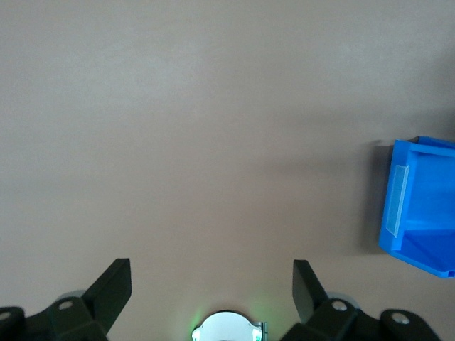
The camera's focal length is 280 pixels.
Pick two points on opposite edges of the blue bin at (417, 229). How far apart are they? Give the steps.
Actual span ≈ 24.9 cm
Opposite edges: (416, 142), (416, 266)
Span in pixels = 266 − 142 = 124 px
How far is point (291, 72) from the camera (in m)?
0.553
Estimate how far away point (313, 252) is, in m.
0.663
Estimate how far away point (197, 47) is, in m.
0.548
